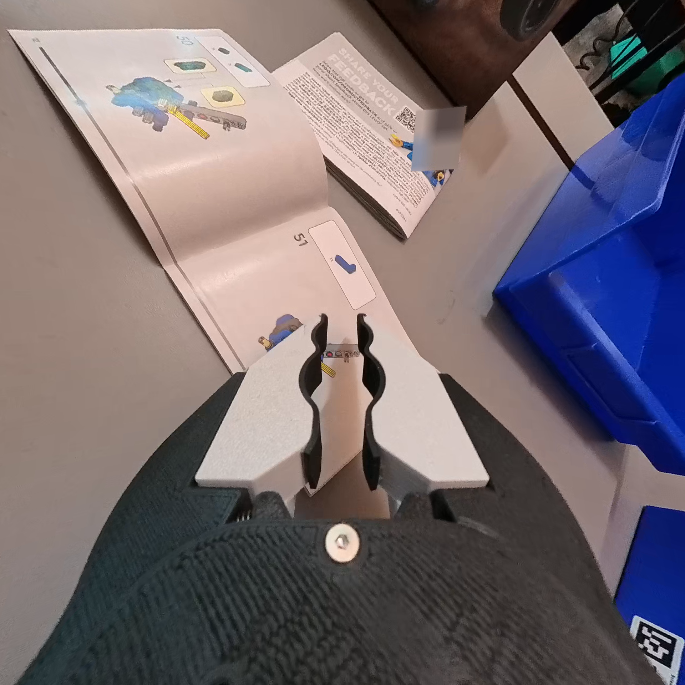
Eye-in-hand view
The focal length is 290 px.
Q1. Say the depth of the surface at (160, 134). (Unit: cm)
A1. 12.9 cm

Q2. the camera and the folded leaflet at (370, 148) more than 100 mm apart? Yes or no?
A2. Yes

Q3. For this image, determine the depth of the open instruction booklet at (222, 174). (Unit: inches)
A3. 5.4 in

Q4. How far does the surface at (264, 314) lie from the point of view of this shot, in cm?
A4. 15.3 cm

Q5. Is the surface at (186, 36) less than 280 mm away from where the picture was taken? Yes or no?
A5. Yes

